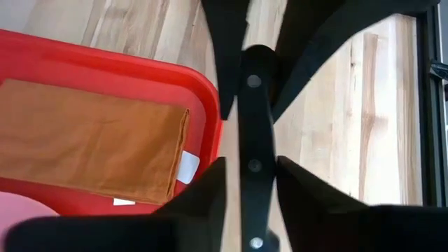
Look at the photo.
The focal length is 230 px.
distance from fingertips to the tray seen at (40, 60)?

approximately 329 mm

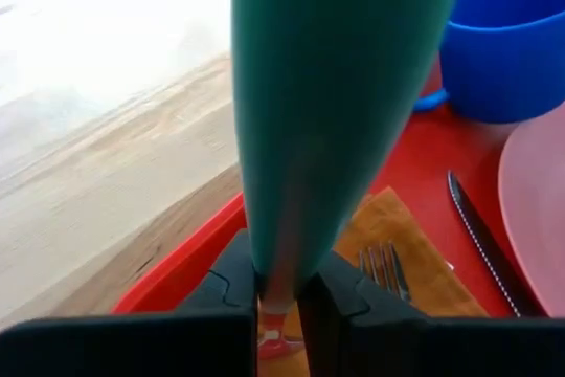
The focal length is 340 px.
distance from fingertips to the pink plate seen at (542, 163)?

approximately 255 mm

